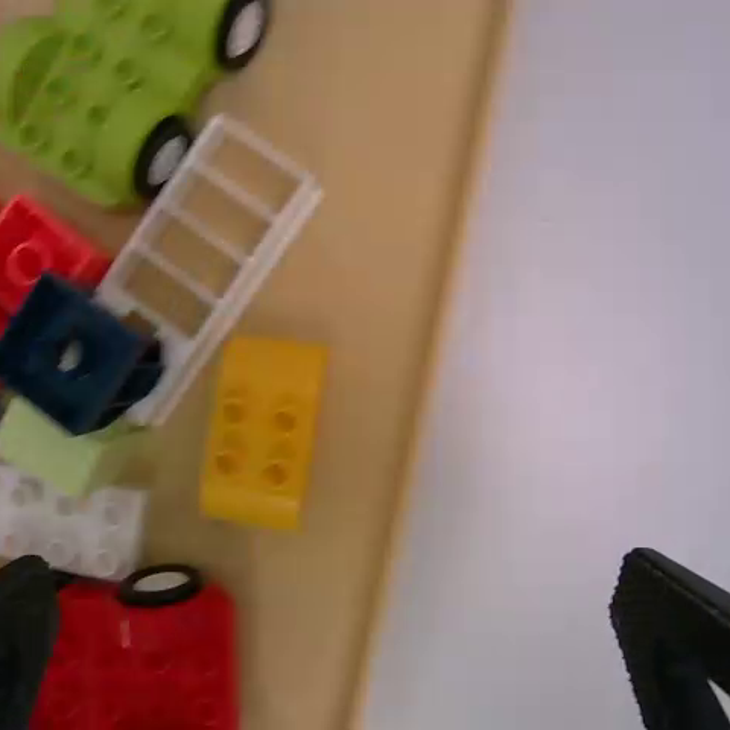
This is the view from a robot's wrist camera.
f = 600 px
The lateral offset of the yellow block at (266, 435) from the gripper fingertips is 0.8 inches left.
